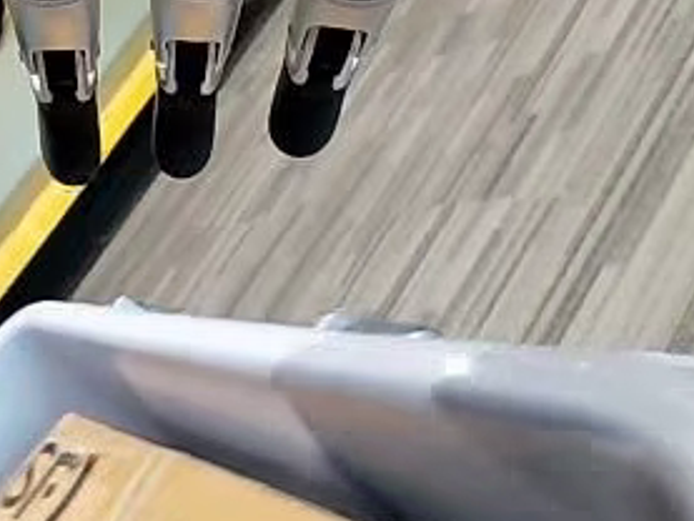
viewer distance to the spot at pixel (665, 194):
79.3 cm
the spot at pixel (444, 106) z-depth:
108.4 cm
the spot at pixel (129, 447) depth (from camera):
26.7 cm
the spot at pixel (78, 351) depth:
33.9 cm
depth reading for the spot at pixel (462, 414):
15.8 cm
more distant: the spot at pixel (625, 18) or the spot at pixel (304, 26):
The spot at pixel (625, 18)
